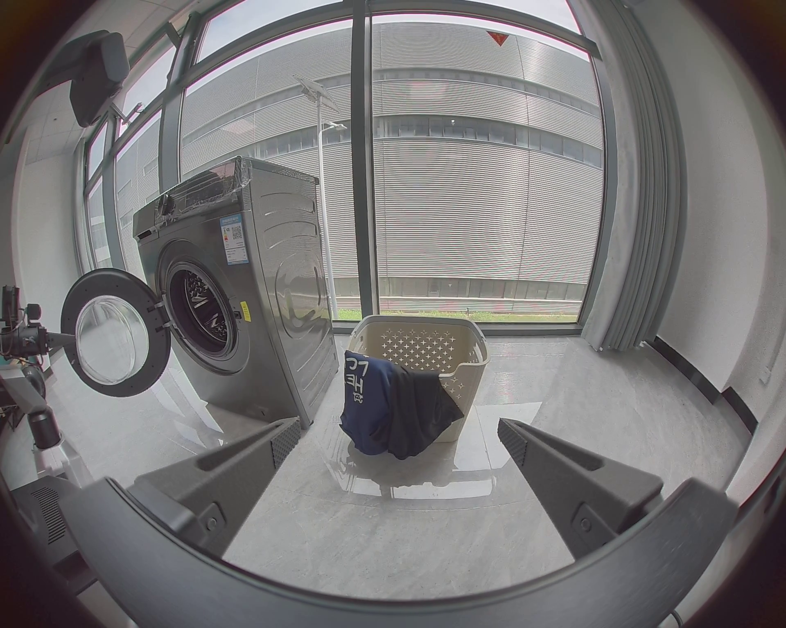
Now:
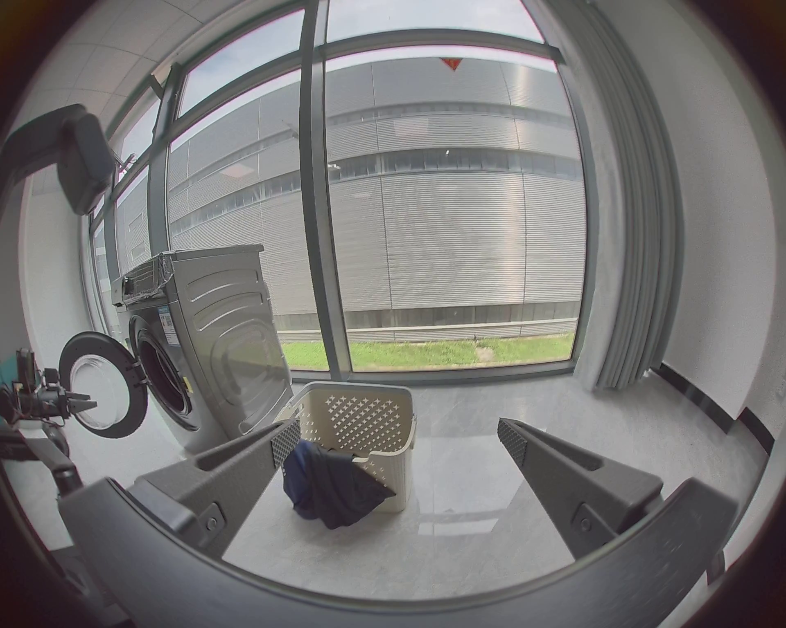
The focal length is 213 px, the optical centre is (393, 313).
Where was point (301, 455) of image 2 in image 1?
[386, 374]
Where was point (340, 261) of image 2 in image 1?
[379, 209]
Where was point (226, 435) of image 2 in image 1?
[281, 370]
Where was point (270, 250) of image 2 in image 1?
hidden
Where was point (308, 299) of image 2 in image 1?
[340, 245]
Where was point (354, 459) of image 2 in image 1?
[440, 375]
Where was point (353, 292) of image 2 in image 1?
[389, 241]
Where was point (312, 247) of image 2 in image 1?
[358, 190]
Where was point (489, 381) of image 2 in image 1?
[508, 335]
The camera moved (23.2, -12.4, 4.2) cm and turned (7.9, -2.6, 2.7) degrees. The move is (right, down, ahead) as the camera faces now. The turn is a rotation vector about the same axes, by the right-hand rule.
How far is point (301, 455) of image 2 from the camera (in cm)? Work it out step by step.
Same point in image 1: (386, 374)
Lens distortion: too large to triangulate
Depth ≈ 42.3 cm
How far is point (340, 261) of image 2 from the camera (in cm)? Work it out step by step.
Same point in image 1: (379, 209)
Lens distortion: small
Corrected for the turn = (379, 209) rotated by (-7.9, 2.6, -2.7) degrees = (385, 244)
Disparity in x = 385 − 340 = 45 px
Pixels from centre = 385 − 393 = -8 px
Depth = (focal length × move right − pixels from centre × move ahead) / disparity = (213 × 23.2 − (-8) × 4.2) / 45 = (4941.6 − (-33.6)) / 45 = 4975.2 / 45 = 110.6 cm
